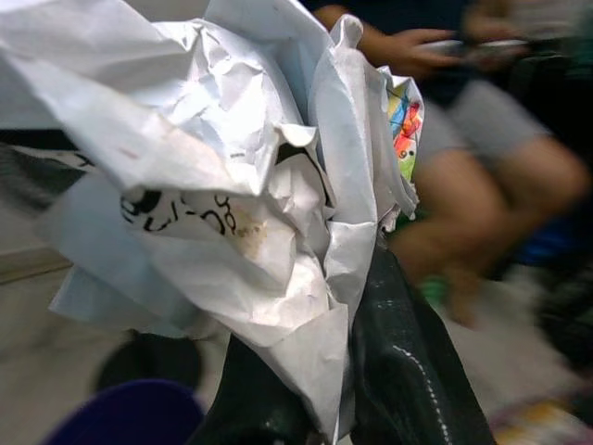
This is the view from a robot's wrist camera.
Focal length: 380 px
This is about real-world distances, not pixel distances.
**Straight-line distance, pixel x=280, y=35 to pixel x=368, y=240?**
around 48 mm

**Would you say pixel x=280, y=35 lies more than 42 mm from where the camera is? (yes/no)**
yes

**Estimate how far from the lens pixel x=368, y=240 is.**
around 65 mm

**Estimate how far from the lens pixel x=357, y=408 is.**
around 60 mm

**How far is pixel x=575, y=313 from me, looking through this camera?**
around 949 mm

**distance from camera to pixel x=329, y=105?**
around 70 mm

